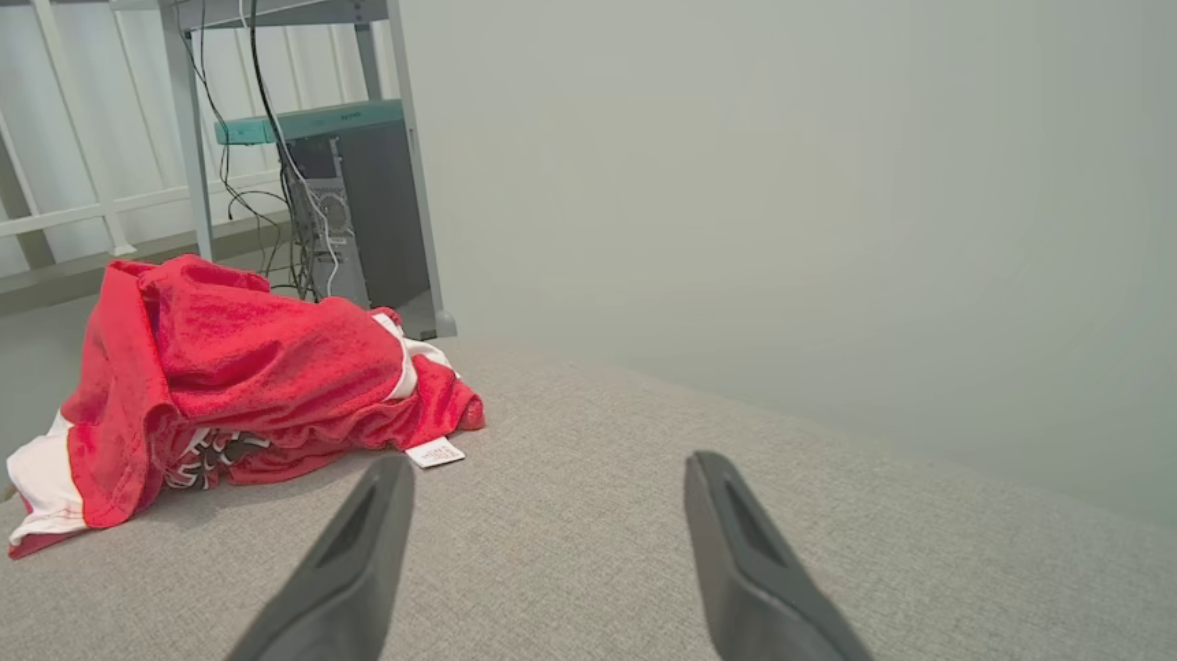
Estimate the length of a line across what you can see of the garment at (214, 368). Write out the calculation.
Actual span: about 12.8 cm
Edges: (183, 256), (247, 483)
Span in pixels = sqrt((247 - 183)^2 + (483 - 256)^2) = 236 px
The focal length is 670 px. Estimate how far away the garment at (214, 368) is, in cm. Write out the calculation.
Distance from the camera = focal length * actual span / span in pixels = 670 * 12.8 / 236 = 36.3 cm
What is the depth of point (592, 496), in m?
0.334
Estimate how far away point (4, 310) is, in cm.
193.9
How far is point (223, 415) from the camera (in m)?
0.335
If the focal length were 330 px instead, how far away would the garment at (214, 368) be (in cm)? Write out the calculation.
Distance from the camera = focal length * actual span / span in pixels = 330 * 12.8 / 236 = 17.9 cm
